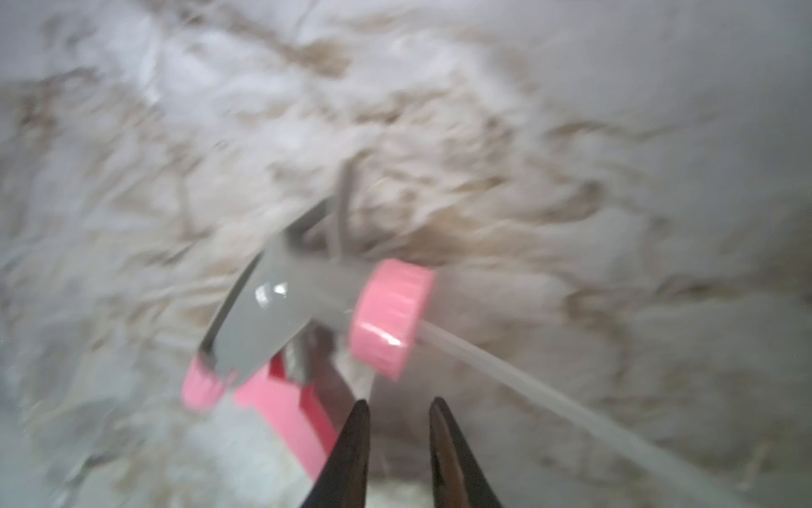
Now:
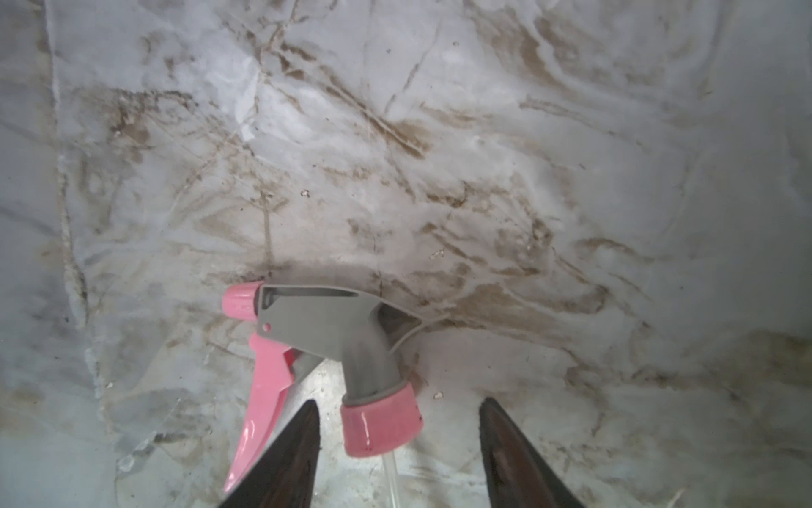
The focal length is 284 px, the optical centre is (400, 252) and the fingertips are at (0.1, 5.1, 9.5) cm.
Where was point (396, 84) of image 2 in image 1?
[302, 4]
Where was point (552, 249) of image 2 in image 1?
[517, 148]
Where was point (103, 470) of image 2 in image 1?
out of view
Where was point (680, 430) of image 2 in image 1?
[742, 356]
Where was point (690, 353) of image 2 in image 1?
[732, 247]
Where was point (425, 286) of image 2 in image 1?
[367, 225]
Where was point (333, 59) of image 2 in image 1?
out of view
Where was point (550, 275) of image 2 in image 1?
[520, 182]
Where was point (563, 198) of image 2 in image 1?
[517, 85]
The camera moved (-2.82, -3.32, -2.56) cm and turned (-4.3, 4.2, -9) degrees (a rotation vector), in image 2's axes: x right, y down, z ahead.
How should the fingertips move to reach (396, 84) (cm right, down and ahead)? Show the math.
In image 1: (302, 4)
Lens distortion: small
Without the rotation = (302, 4) rotated by (4.3, -4.2, 9) degrees = (316, -59)
Disparity in y = -59 - 84 = -143 px
Pixels from centre = -59 - 252 = -311 px
Depth = (focal length * move down - pixels from centre * move ahead) / disparity = (284 * (-3.32) - (-311) * (-2.56)) / (-143) = (-942.88 - 796.16) / (-143) = -1739.04 / (-143) = 12.2 cm
Right of the camera ~ -0.2 cm
Down from the camera ~ -6.7 cm
Offset = (right, down, depth) - fingertips = (-0.2, -6.7, 12.2) - (0.1, 5.1, 9.5) = (-0.3, -11.8, 2.7) cm
Would the fingertips close on that exact spot? no
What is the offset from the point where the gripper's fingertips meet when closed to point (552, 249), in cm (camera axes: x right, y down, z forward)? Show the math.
In image 1: (517, 148)
Lens distortion: small
Without the rotation = (517, 148) rotated by (4.3, -4.2, 9) degrees = (513, 145)
Disparity in y = 145 - 249 = -104 px
Pixels from centre = 145 - 252 = -107 px
Depth = (focal length * move down - pixels from centre * move ahead) / disparity = (284 * (-3.32) - (-107) * (-2.56)) / (-104) = (-942.88 - 273.92) / (-104) = -1216.8 / (-104) = 11.7 cm
Right of the camera = (x - centre x) * depth / focal length = (552 - 400) * 11.7 / 284 = 6.3 cm
Down from the camera = (y - centre y) * depth / focal length = (249 - 252) * 11.7 / 284 = -0.1 cm
Offset = (right, down, depth) - fingertips = (6.3, -0.1, 11.7) - (0.1, 5.1, 9.5) = (6.2, -5.2, 2.2) cm
Would the fingertips close on that exact spot? no
